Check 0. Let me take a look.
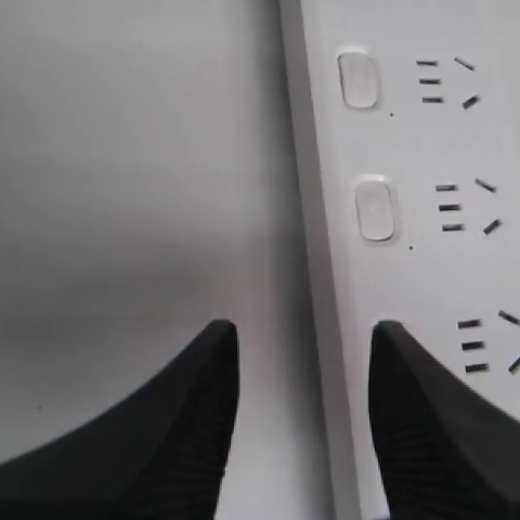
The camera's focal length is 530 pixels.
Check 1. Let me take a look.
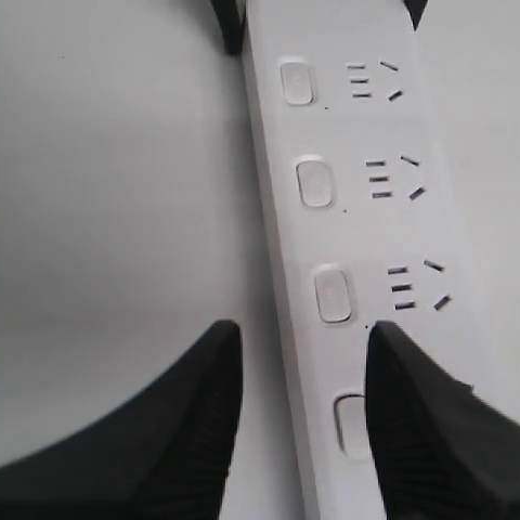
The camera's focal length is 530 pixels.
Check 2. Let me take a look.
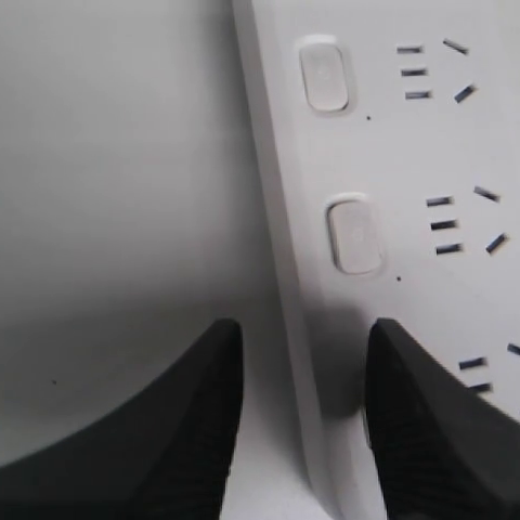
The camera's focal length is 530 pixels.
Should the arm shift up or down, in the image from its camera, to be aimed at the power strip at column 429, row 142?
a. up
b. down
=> a.
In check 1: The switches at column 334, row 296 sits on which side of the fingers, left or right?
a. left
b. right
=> b.
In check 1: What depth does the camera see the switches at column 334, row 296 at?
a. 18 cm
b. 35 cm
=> a.
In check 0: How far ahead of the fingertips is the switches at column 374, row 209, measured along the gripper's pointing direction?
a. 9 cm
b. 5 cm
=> b.
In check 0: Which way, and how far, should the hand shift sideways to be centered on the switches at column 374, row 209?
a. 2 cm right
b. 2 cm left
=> a.
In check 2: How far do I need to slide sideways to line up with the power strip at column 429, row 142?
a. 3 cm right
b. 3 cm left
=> a.
